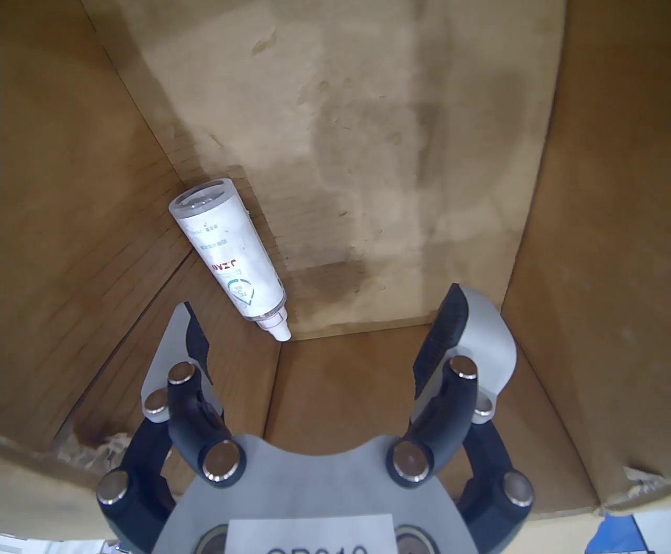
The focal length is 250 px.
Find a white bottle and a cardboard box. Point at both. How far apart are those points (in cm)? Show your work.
White bottle: at (230, 257), depth: about 16.4 cm
Cardboard box: at (78, 183), depth: about 10.4 cm
Offset in the image plane: about 5.4 cm
Depth offset = 16.4 - 10.4 = 6.0 cm
Total distance = sqrt(offset in the image plane^2 + depth offset^2) = sqrt(5.4^2 + 6.0^2) = 8.1 cm
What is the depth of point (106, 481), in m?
0.063
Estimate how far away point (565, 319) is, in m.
0.141
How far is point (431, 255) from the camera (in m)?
0.200
